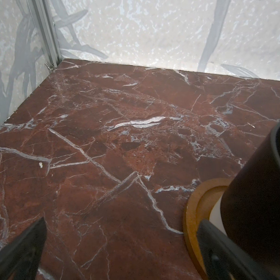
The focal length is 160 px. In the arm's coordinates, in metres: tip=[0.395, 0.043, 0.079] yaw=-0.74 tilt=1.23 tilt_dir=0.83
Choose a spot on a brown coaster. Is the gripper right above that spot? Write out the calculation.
Brown coaster: pixel (192, 213)
Where the gripper would land: (120, 255)
Error right in the image ~ 0.072 m
Error up in the image ~ 0.029 m
Image right, in the arm's axes = (cos(yaw), sin(yaw)) = (cos(-0.74), sin(-0.74)) = (0.738, -0.674)
Image up, in the arm's axes = (-sin(yaw), cos(yaw)) = (0.674, 0.738)
Move = error right * image right + error up * image up = 0.072 * (0.738, -0.674) + 0.029 * (0.674, 0.738) = (0.073, -0.027) m
Target = tip + move = (0.395, 0.043) + (0.073, -0.027) = (0.468, 0.016) m
Distance to move = sqrt(0.073**2 + (-0.027)**2) = 0.078 m
Lined up (within 0.02 m)? 0.078 >= 0.02, so no
